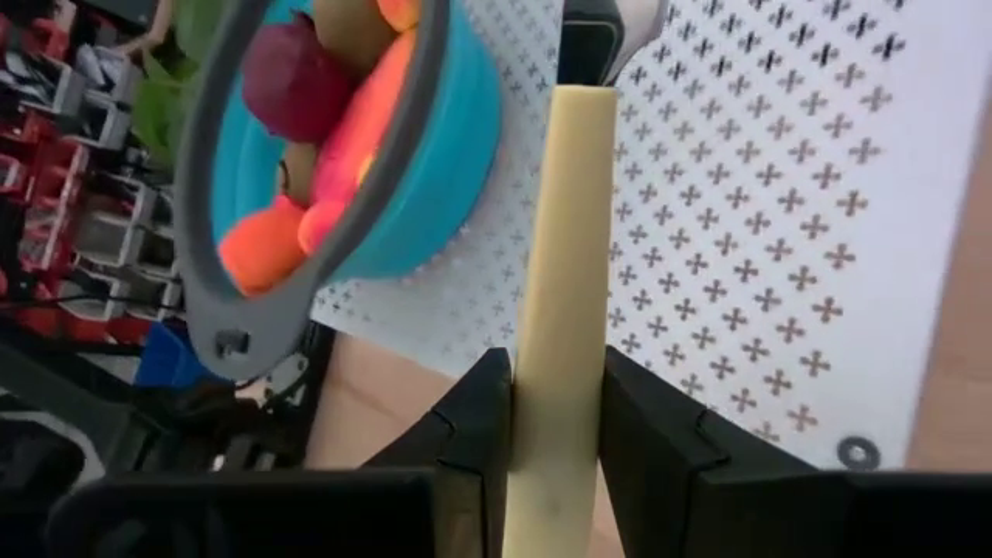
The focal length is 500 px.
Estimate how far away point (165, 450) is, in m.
0.41
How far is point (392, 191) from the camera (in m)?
0.16
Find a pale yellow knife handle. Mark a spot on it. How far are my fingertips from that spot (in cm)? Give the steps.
Where the fingertips would meet: at (546, 367), depth: about 10.9 cm
Pale yellow knife handle: at (563, 312), depth: about 9.2 cm
Forward = object depth - fingertip depth = 9.2 - 10.9 = -1.7 cm
Right of the fingertips: about 0.1 cm
Down from the fingertips: about -1.3 cm
Total distance = sqrt(forward^2 + right^2 + down^2) = sqrt((-1.7)^2 + 0.1^2 + (-1.3)^2) = 2.1 cm
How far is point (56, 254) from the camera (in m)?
1.58
